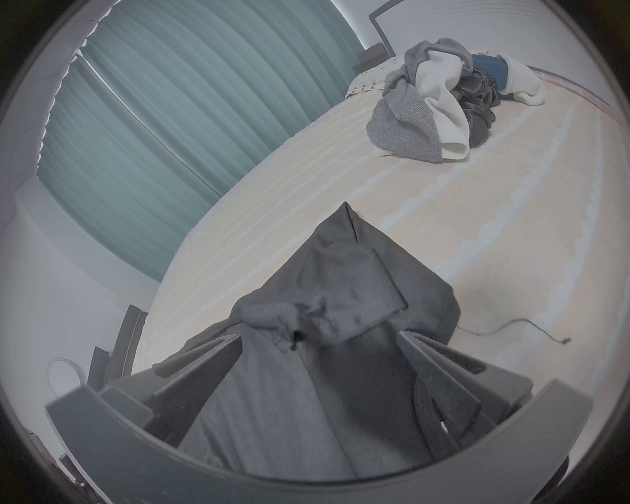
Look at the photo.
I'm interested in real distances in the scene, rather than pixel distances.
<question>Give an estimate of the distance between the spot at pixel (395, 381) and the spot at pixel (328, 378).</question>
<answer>Straight line: 4.8 centimeters.</answer>
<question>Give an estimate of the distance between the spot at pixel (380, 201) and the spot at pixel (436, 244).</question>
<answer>Straight line: 8.7 centimeters.</answer>
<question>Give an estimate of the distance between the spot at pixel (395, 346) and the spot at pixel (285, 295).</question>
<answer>Straight line: 10.7 centimeters.</answer>
